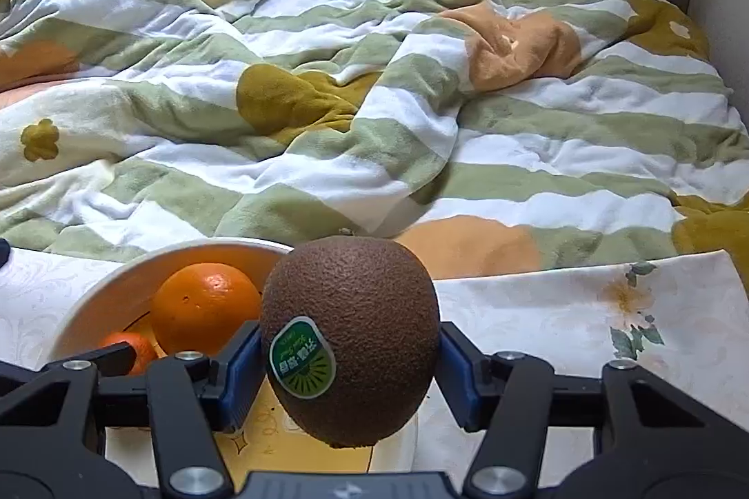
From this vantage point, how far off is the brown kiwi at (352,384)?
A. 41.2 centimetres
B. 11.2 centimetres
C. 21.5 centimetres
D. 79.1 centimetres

B

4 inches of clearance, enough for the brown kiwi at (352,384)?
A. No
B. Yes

B

